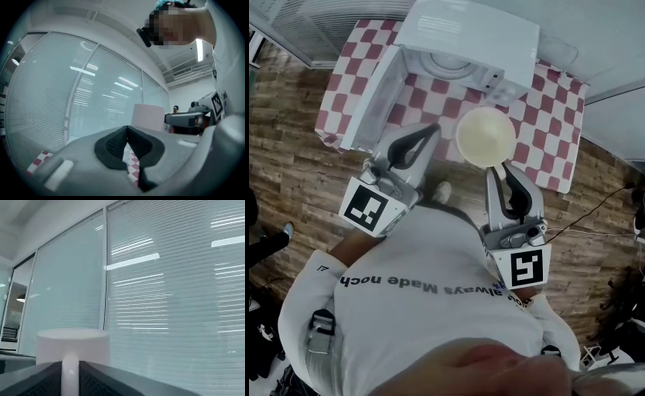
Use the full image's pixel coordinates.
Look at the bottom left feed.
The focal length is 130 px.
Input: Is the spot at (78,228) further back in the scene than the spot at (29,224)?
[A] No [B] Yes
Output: [A] No
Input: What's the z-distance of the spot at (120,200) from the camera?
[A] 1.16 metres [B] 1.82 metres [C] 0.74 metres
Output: [A] 1.16 metres
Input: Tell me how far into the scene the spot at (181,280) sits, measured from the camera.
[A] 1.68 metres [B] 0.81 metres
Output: [B] 0.81 metres
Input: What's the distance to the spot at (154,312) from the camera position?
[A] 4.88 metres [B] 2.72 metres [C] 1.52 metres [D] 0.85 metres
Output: [D] 0.85 metres
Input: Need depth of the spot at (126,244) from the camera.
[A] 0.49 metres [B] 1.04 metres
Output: [B] 1.04 metres
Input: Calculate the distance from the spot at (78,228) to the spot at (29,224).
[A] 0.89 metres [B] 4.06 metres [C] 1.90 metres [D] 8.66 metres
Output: [C] 1.90 metres
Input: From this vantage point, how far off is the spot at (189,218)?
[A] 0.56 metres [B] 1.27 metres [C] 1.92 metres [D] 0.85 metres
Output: [D] 0.85 metres
